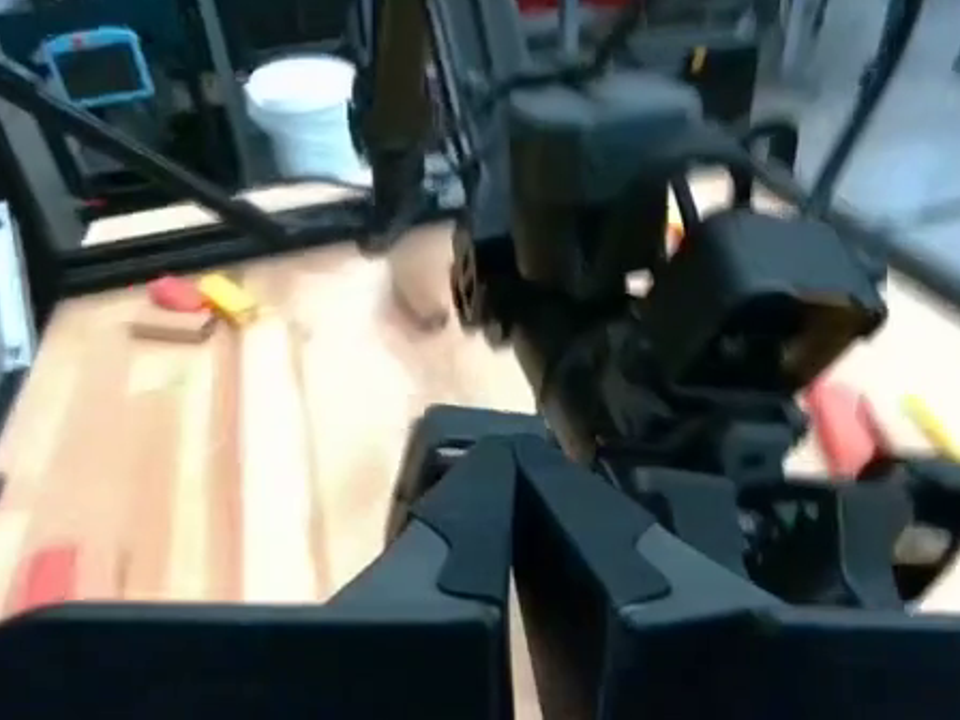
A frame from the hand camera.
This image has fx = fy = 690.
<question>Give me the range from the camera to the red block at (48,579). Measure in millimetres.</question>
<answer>Approx. 384 millimeters.</answer>
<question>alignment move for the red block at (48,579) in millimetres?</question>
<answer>Left by 233 millimeters, down by 206 millimeters.</answer>
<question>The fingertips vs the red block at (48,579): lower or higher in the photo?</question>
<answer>Higher.</answer>
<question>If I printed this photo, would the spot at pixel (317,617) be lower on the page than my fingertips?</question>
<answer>Yes.</answer>
